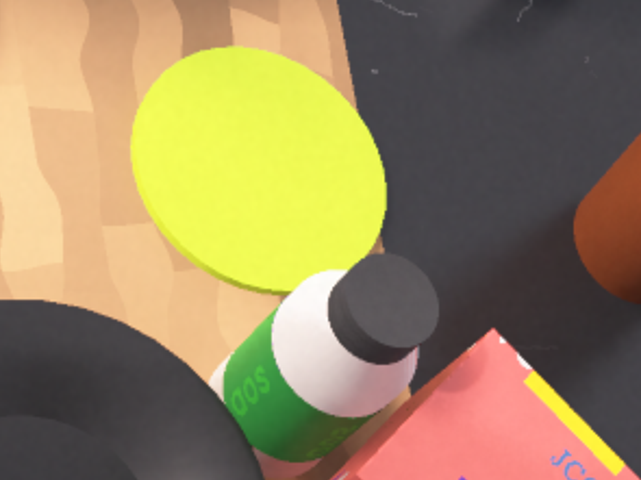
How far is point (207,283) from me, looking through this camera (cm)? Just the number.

74.4

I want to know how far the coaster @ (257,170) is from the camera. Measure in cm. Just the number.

76.7

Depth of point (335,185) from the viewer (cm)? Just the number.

77.8

